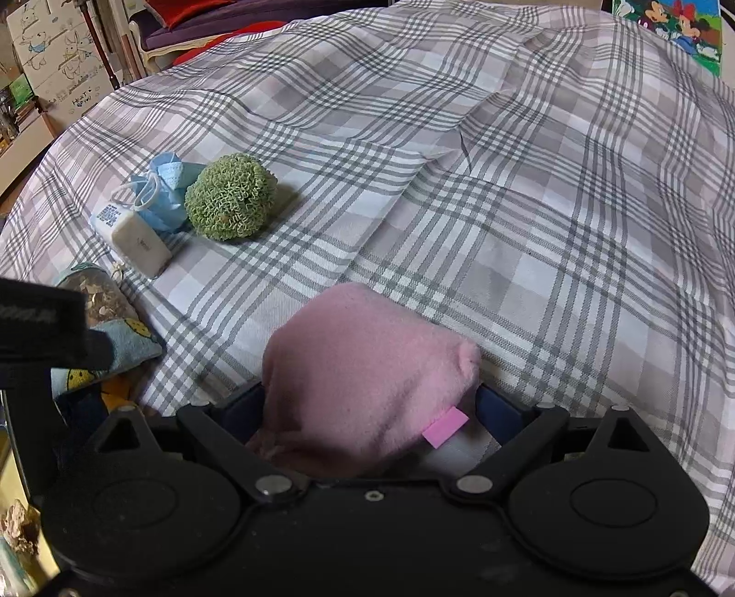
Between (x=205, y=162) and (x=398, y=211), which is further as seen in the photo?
(x=205, y=162)

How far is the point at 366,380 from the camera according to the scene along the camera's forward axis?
113mm

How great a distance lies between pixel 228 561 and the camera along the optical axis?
0.118 ft

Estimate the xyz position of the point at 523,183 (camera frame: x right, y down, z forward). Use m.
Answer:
(0.105, -0.086, 0.218)

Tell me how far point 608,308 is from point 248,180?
228 mm

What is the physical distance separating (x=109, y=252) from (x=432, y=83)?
0.37 m

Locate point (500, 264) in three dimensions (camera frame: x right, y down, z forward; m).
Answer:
(0.070, -0.022, 0.185)

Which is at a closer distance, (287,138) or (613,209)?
(613,209)

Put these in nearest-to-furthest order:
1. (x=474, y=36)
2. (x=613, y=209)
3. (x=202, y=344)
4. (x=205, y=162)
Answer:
(x=202, y=344) → (x=613, y=209) → (x=205, y=162) → (x=474, y=36)

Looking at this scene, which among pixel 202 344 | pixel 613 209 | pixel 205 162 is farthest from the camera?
pixel 205 162

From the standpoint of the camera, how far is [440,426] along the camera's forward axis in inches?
4.15

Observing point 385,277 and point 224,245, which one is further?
point 224,245

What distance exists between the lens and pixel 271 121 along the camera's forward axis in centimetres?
28.3

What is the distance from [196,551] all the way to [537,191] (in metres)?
0.25

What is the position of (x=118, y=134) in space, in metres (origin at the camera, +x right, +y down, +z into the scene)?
(-0.331, -0.217, 0.307)

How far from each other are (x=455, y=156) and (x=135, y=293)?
25.7 cm

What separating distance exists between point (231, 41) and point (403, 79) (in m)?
0.38

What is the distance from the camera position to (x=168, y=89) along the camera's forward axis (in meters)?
0.35

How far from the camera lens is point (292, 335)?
0.417ft

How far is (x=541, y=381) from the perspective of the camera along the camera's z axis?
15.0cm

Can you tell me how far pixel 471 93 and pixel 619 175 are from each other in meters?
0.17

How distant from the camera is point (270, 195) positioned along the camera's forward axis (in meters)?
0.21

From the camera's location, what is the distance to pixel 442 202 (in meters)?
0.21
